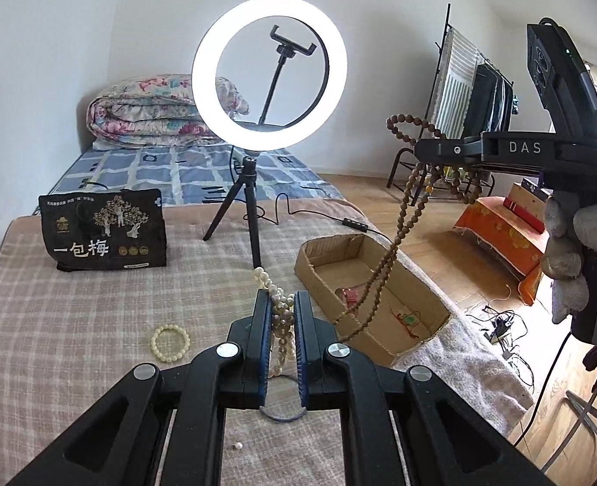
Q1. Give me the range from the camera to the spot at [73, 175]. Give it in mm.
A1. 686 mm or so.

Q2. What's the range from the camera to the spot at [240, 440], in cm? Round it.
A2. It's 24 cm away.

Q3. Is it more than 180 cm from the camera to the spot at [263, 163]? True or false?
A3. false

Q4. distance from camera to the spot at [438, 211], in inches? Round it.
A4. I'd estimate 77 in.

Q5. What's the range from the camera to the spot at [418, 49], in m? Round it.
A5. 1.69 m from the camera.

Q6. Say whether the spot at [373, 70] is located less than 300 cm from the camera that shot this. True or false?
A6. true

